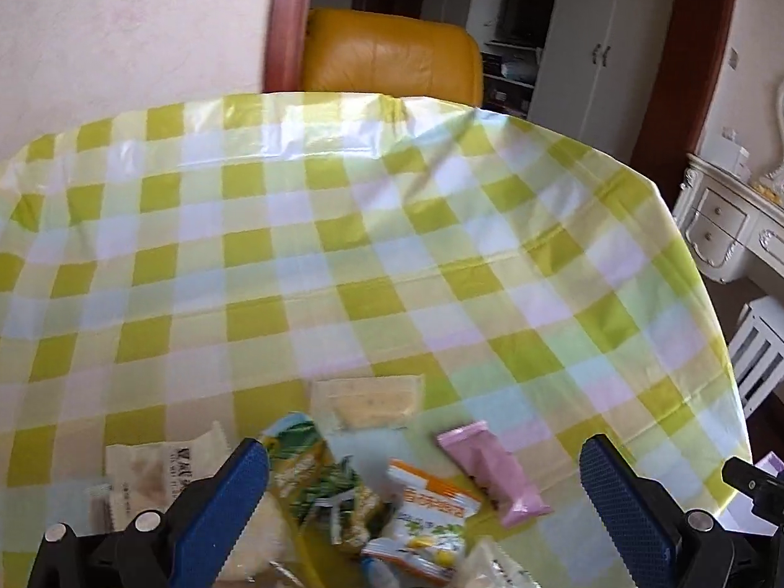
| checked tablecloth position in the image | 362,270 |
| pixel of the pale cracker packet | 371,403 |
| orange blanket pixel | No orange blanket in view. |
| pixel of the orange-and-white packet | 427,521 |
